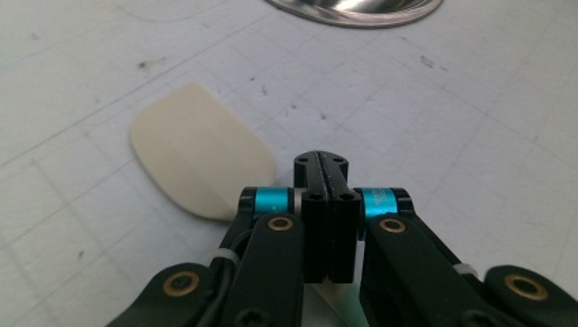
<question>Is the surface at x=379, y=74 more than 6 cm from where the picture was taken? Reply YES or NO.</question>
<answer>YES</answer>
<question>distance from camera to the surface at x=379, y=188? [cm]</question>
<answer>I'd estimate 8.1 cm.</answer>
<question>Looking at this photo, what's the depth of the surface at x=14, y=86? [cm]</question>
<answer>The camera is 12.7 cm from the surface at x=14, y=86.</answer>
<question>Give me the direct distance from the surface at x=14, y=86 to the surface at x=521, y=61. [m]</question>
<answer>Straight line: 0.257 m.</answer>
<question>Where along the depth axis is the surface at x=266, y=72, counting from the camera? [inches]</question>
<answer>Roughly 5.7 in from the viewpoint.</answer>
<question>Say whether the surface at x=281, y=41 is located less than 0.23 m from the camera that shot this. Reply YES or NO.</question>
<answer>YES</answer>
